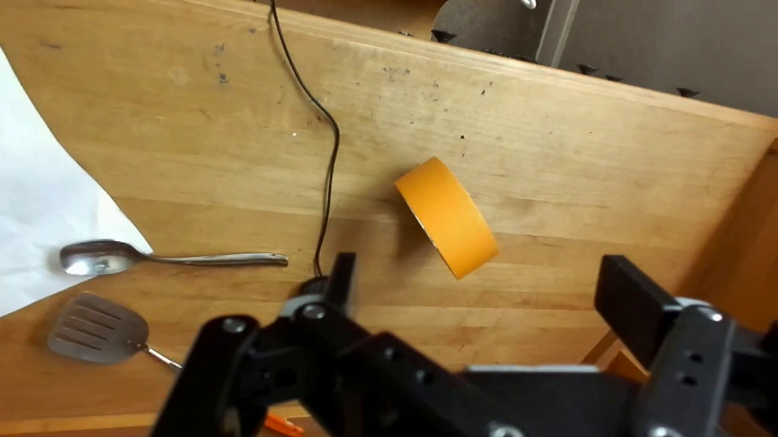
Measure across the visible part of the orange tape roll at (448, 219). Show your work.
True span ~ 11.5 cm
Opposite edges: (416, 167), (481, 265)
Span in pixels = sqrt((481 - 416)**2 + (265 - 167)**2) = 118 px
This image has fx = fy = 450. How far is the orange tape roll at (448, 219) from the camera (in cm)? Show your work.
Distance = focal length * true span / span in pixels = 450 * 11.5 / 118 = 43.9 cm
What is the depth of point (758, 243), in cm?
60.4
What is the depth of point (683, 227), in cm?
62.0
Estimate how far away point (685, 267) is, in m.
0.66
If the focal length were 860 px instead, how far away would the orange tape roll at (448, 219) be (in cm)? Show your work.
Distance = focal length * true span / span in pixels = 860 * 11.5 / 118 = 83.8 cm
